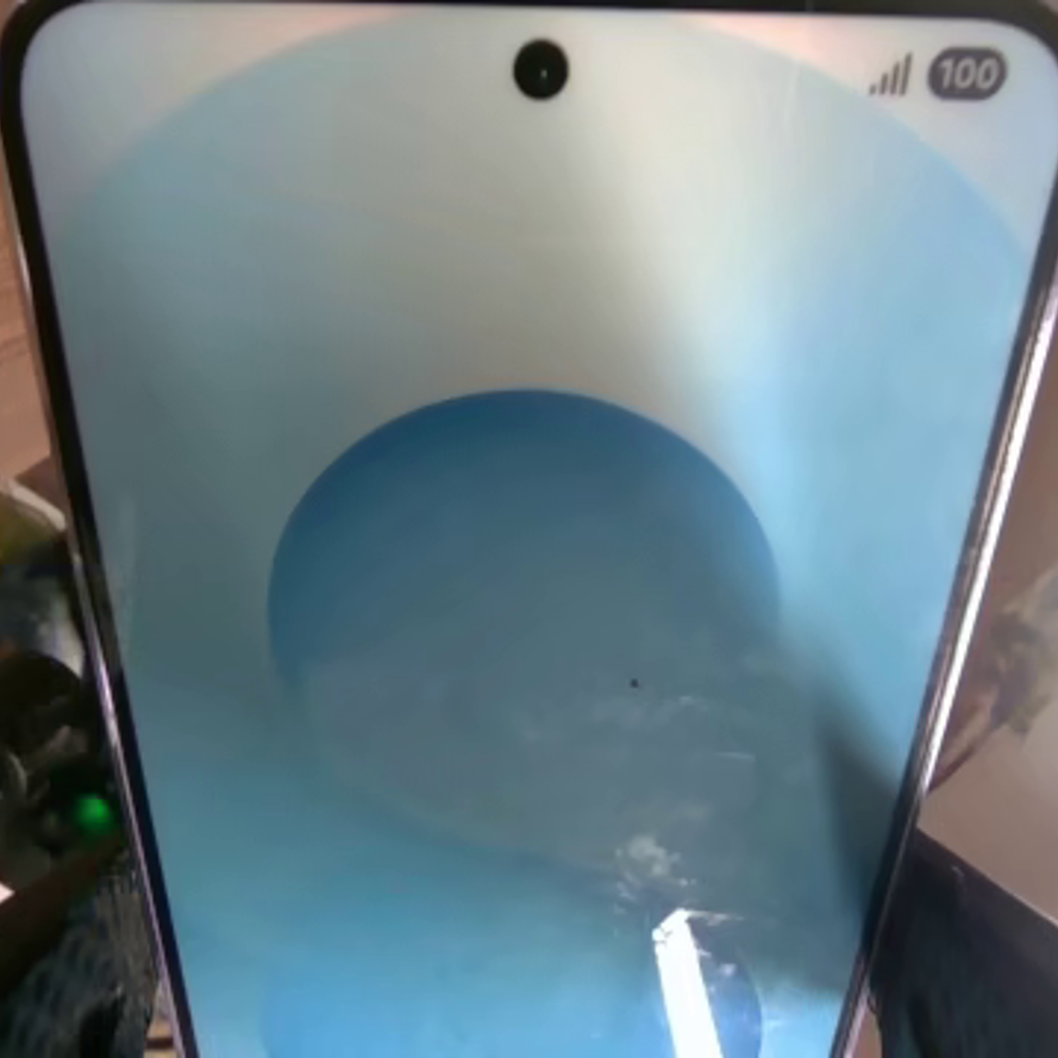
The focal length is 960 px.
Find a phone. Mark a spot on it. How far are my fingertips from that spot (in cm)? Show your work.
Where the fingertips would meet: at (512, 869), depth: about 9.5 cm
Phone: at (542, 295), depth: about 6.6 cm
Ahead = object depth - fingertip depth = 6.6 - 9.5 = -2.9 cm
Right of the fingertips: about 0.2 cm
Down from the fingertips: about -5.0 cm
Total distance = sqrt(ahead^2 + right^2 + down^2) = sqrt((-2.9)^2 + 0.2^2 + (-5.0)^2) = 5.8 cm
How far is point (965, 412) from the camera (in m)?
0.070
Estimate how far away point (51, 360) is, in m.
0.068
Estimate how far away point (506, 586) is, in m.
0.076
